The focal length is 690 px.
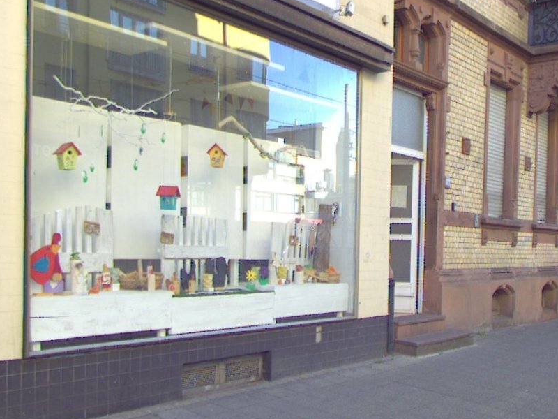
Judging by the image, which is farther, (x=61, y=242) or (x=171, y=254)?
(x=171, y=254)

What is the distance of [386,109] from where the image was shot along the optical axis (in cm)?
819

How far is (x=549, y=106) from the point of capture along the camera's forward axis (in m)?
13.6

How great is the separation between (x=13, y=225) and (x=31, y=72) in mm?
985

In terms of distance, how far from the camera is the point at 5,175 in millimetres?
4562

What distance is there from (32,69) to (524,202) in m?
9.51

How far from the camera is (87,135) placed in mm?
5865

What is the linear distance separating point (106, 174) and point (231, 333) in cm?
173

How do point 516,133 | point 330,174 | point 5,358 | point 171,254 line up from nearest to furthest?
point 5,358 < point 171,254 < point 330,174 < point 516,133

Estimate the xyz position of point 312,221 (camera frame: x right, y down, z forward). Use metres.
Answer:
(0.39, 0.13, 8.11)

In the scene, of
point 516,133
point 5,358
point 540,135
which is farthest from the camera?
point 540,135

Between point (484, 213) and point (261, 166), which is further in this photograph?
point (484, 213)

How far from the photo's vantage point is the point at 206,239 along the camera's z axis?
677 cm

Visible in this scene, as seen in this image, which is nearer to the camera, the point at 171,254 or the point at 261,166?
the point at 171,254

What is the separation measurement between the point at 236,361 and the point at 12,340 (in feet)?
7.65

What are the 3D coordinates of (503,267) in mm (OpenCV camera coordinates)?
(3642, 905, 11269)

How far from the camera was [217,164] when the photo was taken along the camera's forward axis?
6712 mm

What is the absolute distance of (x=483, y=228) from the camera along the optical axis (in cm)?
1077

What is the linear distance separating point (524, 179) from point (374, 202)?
5.16 m

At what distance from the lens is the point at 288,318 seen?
704 centimetres

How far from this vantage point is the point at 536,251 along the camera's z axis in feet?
41.1

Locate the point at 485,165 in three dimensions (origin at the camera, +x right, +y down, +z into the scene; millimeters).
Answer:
(3173, -637, 10795)

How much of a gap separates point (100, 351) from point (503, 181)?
8.61 metres
